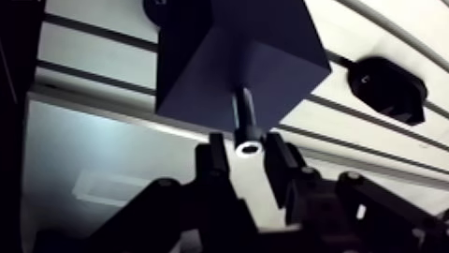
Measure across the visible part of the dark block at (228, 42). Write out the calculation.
Physical size: about 9.6 cm
Edges: (159, 50), (316, 32)
Size in pixels = sqrt((316 - 159)^2 + (50 - 32)^2) = 158 px
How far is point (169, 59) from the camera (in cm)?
20.6
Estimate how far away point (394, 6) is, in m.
0.223
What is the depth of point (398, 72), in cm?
27.2
